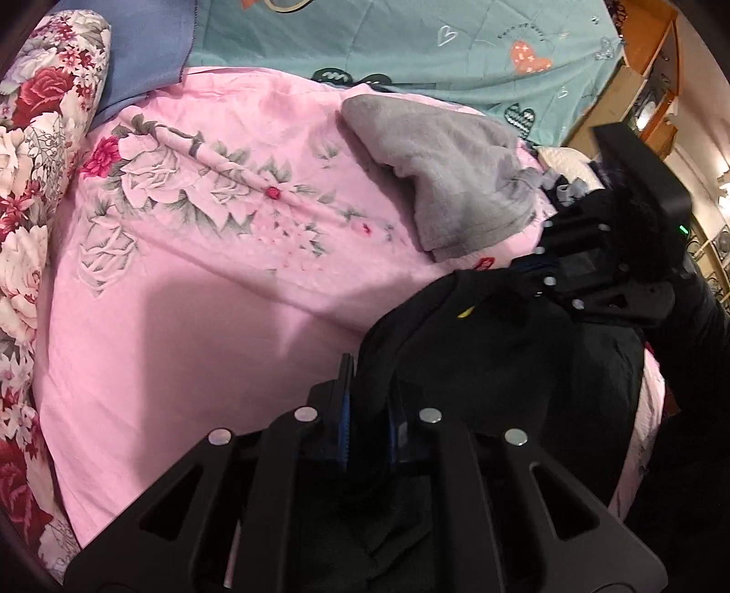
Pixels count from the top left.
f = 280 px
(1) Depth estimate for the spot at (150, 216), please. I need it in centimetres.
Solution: about 16.9 cm
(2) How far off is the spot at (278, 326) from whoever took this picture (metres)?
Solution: about 0.180 m
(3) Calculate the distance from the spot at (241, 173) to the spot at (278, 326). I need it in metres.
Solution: about 0.139 m
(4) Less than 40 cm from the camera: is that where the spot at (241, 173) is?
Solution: yep
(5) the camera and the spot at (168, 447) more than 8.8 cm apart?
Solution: yep
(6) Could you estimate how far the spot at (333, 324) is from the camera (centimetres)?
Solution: about 19.6 cm
